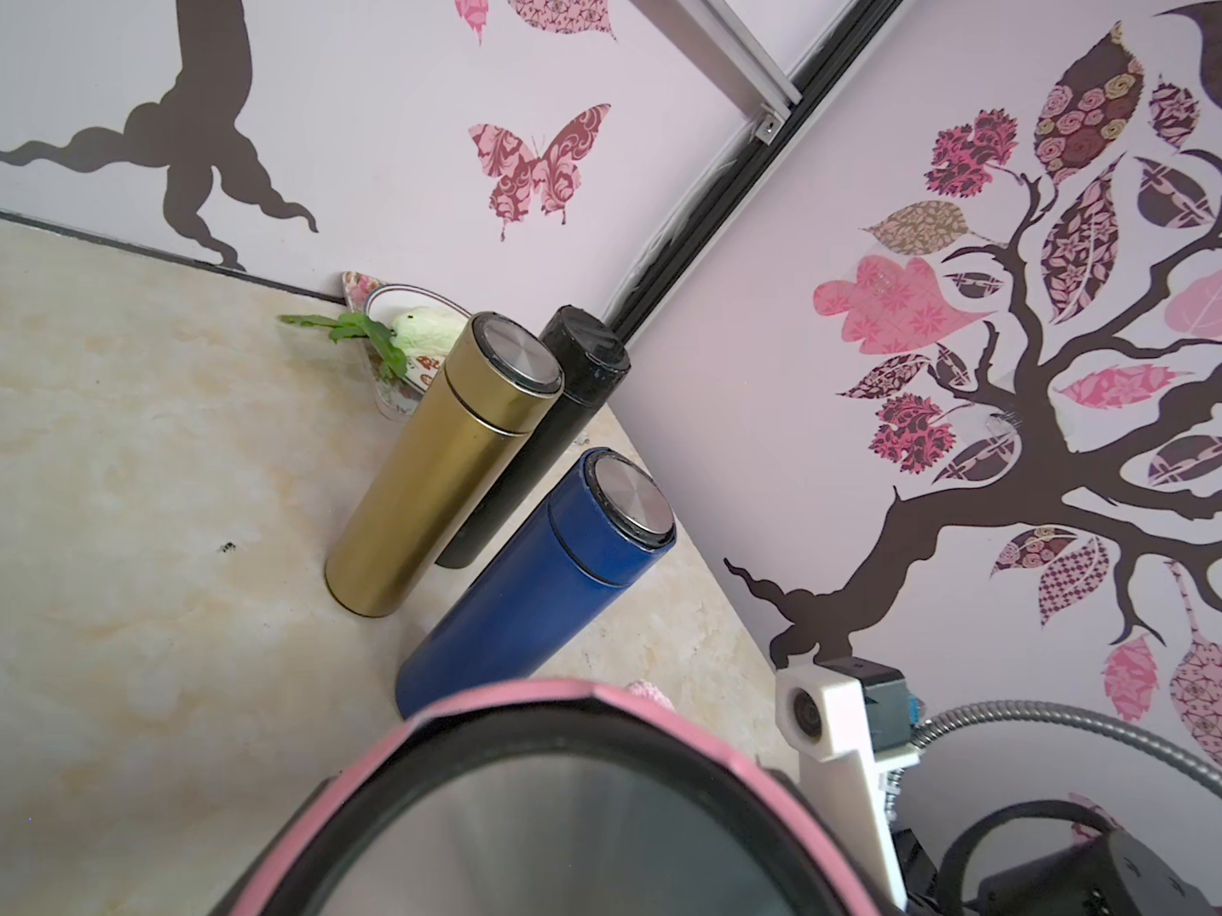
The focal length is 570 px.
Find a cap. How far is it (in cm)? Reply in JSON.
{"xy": [578, 338], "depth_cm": 36.9}
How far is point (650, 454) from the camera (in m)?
0.93
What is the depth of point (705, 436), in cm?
85.8
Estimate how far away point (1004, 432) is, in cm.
60.9
